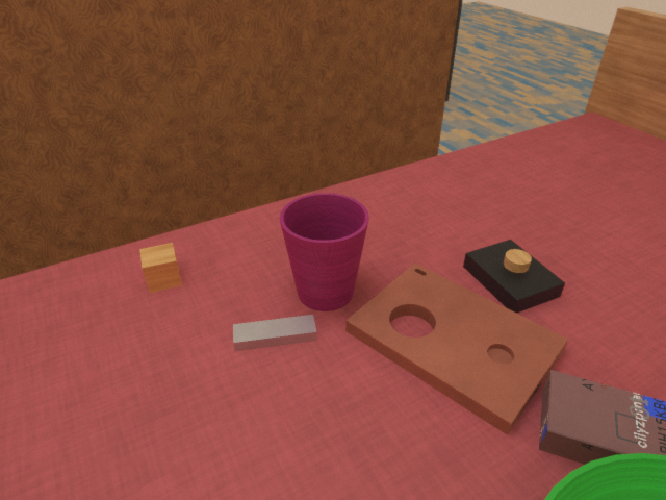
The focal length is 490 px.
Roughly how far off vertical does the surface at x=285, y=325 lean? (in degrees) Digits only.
90
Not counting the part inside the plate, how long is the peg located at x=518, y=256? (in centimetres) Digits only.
1
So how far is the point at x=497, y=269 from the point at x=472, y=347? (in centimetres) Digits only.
10
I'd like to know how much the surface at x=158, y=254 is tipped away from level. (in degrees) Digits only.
0
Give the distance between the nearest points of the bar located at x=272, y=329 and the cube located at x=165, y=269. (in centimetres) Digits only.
8
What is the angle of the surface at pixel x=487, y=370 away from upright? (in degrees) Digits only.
90
